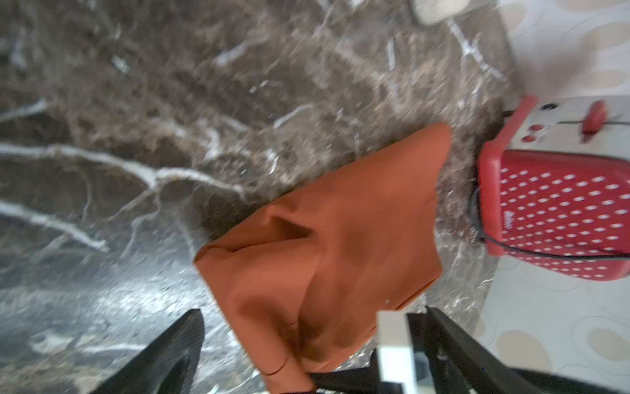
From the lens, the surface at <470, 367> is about 6.7 cm away.
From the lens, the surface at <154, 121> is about 13.1 cm away.
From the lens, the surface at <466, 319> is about 53.9 cm away.
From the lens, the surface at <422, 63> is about 25.7 cm away.
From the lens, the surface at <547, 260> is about 39.7 cm away.
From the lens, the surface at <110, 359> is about 14.3 cm away.
